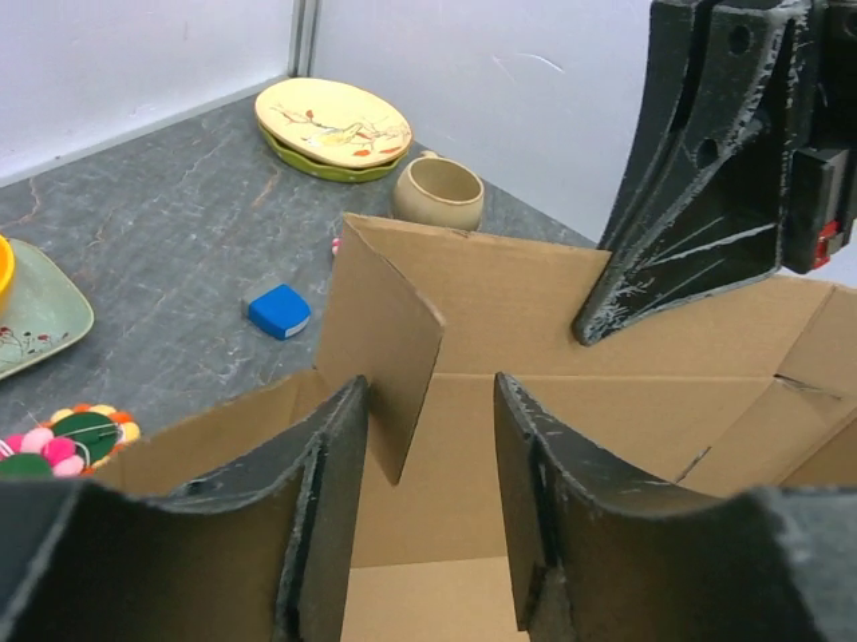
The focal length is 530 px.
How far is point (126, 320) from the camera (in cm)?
43.7
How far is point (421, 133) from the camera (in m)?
0.805
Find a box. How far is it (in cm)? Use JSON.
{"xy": [725, 393], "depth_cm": 28.0}
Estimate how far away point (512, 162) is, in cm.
76.5
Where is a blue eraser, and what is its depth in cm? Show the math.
Location: (277, 310)
Edge pixels: (254, 287), (297, 331)
Size in the image = sqrt((297 - 254)**2 + (331 - 287)**2) = 62 px
Real size ~ 5.7 cm
Distance from the camera = focal length * real size / size in the image = 530 * 5.7 / 62 = 48.7 cm
